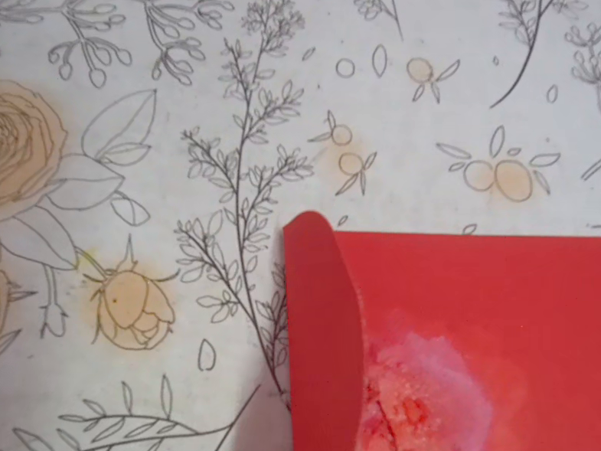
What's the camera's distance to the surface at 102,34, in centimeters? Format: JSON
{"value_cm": 16.1}

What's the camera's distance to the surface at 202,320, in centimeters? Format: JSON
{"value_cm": 12.1}

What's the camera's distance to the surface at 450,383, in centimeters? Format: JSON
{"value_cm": 11.3}

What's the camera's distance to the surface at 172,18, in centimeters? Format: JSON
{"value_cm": 16.6}

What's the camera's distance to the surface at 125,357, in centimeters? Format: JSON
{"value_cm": 11.5}

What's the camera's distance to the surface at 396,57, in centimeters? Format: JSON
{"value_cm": 17.0}

